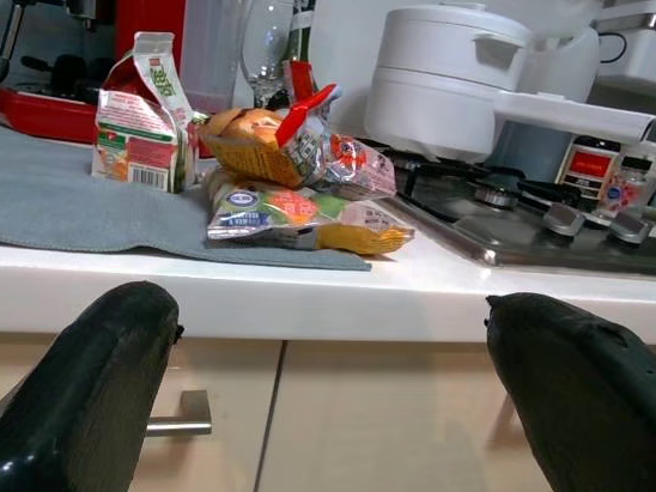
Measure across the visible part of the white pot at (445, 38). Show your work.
Actual size ≈ 17.8 cm
Opposite edges: (384, 27), (525, 53)
Size in pixels = √((525 - 384)² + (53 - 27)²) = 143 px
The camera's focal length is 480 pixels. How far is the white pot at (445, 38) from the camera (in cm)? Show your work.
Depth = focal length · actual size / size in pixels = 480 · 17.8 / 143 = 59.7 cm
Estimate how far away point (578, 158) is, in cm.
69.8
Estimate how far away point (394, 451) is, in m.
0.348
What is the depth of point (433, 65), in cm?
57.8
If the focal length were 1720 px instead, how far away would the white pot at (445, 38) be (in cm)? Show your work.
Depth = focal length · actual size / size in pixels = 1720 · 17.8 / 143 = 214.1 cm
